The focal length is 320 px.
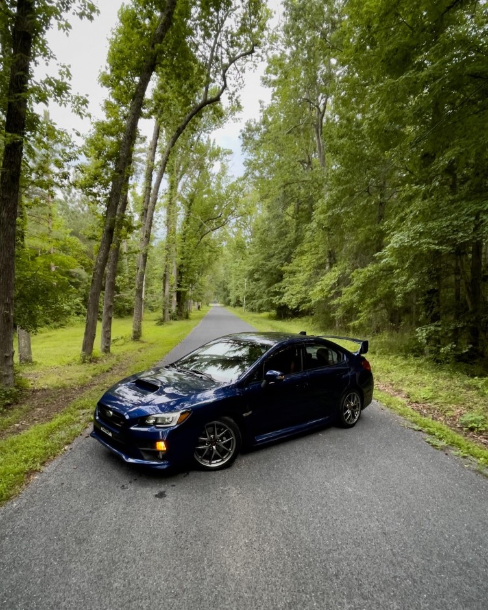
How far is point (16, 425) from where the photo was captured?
16.7 ft

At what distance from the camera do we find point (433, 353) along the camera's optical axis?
9.13 metres

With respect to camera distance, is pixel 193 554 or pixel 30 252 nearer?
pixel 193 554

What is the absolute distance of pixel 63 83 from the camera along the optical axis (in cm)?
630

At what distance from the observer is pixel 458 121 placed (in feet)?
21.9

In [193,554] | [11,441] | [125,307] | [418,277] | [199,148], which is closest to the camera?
[193,554]

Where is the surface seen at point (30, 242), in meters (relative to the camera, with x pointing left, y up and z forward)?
(8.31, 2.44, 12.33)

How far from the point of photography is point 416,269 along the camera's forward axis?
29.0 ft

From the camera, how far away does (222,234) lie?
98.2 ft

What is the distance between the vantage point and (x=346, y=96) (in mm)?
11023

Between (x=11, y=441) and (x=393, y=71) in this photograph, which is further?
(x=393, y=71)

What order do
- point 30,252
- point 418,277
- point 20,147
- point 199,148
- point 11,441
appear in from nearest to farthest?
point 11,441, point 20,147, point 30,252, point 418,277, point 199,148

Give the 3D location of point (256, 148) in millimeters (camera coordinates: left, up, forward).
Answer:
(-858, 10628, 21438)

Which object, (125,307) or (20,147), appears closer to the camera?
(20,147)

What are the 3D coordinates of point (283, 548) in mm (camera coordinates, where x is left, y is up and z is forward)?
(-320, -1946, 2531)

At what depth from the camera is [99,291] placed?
1015 cm

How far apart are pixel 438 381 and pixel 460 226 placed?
3.63 metres

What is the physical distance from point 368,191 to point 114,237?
360 inches

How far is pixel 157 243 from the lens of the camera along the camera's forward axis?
24578 millimetres

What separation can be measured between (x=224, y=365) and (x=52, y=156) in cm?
710

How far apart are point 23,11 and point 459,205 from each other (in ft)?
31.4

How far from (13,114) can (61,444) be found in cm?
596

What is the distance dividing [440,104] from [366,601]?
8.76 m
